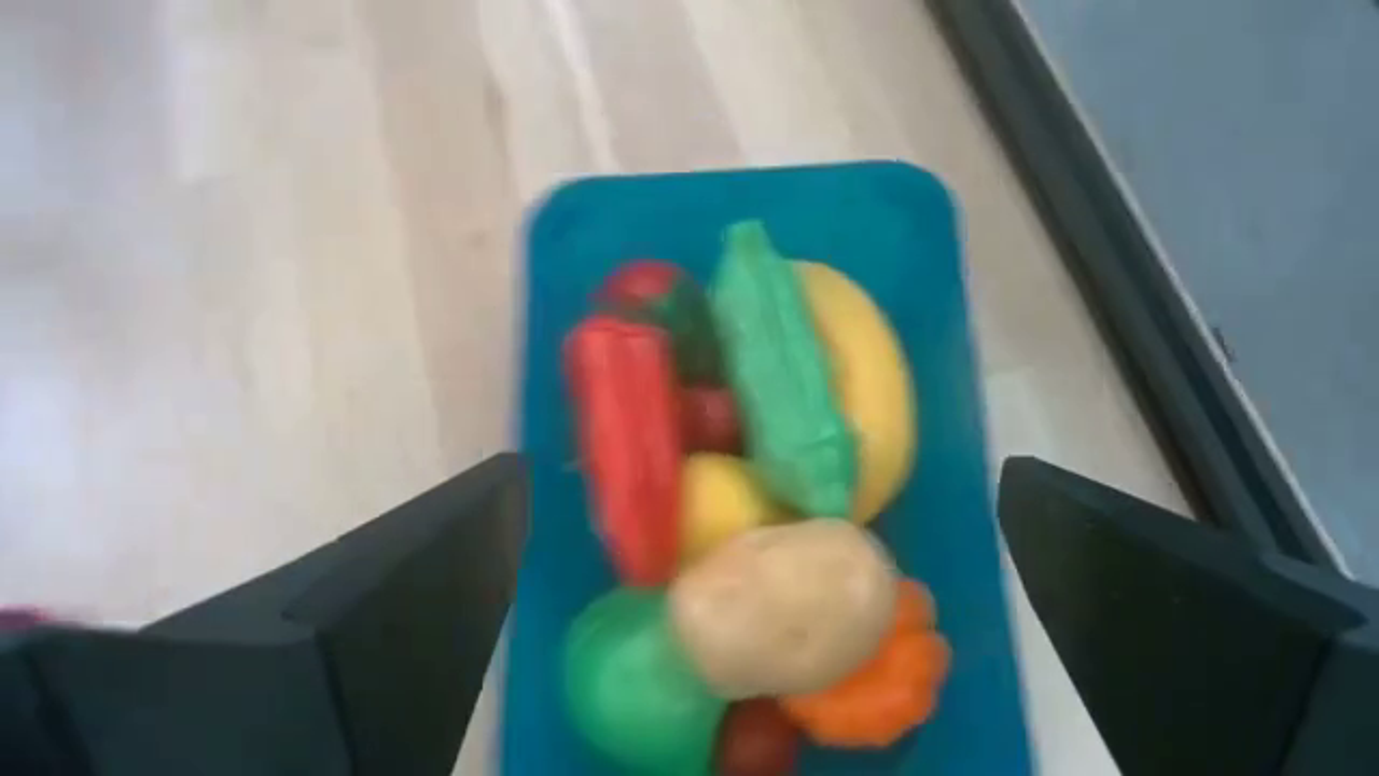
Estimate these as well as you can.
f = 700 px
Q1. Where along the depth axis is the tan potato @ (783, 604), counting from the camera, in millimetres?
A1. Approximately 165 mm

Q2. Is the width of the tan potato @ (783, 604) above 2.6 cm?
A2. Yes

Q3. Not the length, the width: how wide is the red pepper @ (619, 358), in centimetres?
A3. Approximately 2.7 cm

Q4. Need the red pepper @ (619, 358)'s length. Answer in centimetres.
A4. Approximately 7.4 cm

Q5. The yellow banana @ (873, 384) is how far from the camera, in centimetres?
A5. Approximately 21.3 cm

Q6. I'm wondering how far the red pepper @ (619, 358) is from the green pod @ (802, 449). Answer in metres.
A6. Approximately 0.057 m

